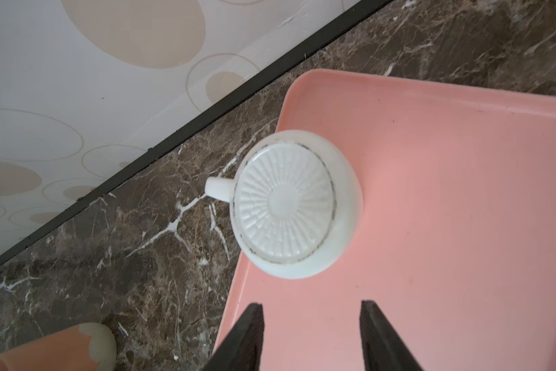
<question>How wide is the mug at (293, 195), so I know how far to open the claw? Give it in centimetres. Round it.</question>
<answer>9 centimetres</answer>
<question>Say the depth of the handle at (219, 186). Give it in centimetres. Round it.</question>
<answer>17 centimetres</answer>
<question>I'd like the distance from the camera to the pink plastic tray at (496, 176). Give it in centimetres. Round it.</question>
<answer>18 centimetres</answer>
